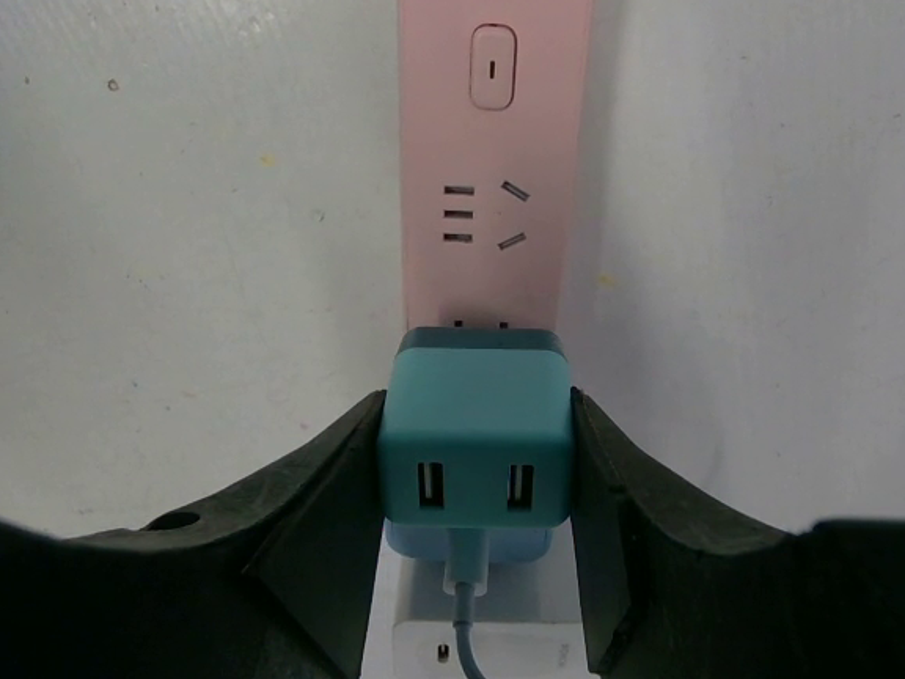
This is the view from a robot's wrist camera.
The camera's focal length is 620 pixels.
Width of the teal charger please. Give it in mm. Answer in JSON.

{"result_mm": 38}

